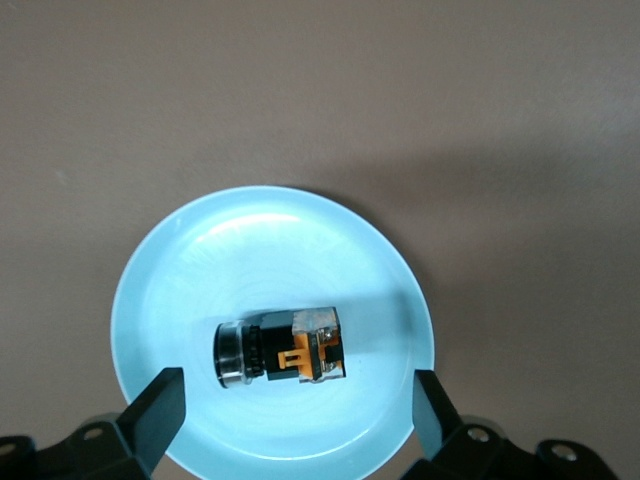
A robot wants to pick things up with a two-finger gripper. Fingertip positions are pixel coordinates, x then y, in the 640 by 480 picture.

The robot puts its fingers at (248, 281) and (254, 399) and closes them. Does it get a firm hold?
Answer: Yes

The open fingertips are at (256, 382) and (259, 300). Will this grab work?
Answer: Yes

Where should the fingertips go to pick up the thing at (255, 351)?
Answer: [[281, 295], [290, 381]]

